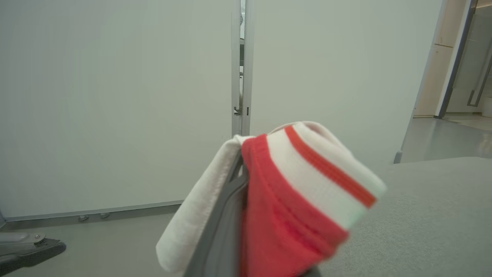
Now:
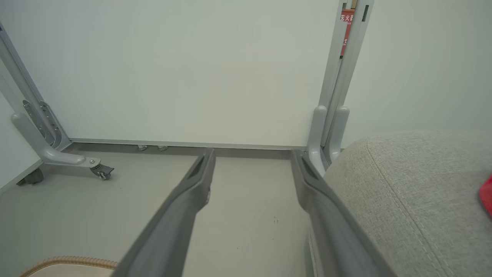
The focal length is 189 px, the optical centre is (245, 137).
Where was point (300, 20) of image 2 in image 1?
[211, 116]
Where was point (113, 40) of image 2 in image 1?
[70, 131]
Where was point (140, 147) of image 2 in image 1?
[82, 217]
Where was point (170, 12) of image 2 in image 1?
[121, 113]
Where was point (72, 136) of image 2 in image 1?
[7, 215]
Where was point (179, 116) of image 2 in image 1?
[124, 184]
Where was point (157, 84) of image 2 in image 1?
[106, 161]
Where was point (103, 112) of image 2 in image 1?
[49, 188]
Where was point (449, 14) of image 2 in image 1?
[291, 108]
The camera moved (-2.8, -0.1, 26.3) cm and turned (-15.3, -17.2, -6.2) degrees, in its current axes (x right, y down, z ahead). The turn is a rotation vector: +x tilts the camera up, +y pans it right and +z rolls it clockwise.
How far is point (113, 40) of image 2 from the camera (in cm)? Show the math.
Match in image 1: (70, 131)
Lens distortion: too large to triangulate
Estimated depth ≈ 51.3 cm
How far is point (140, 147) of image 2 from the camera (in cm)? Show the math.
Match in image 1: (82, 217)
Lens distortion: too large to triangulate
Estimated depth ≈ 77.1 cm
